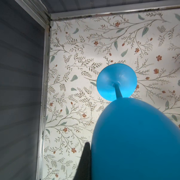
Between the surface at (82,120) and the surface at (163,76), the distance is 29.8 cm.
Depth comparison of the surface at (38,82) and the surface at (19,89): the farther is the surface at (38,82).
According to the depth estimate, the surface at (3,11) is 29.1 cm from the camera.
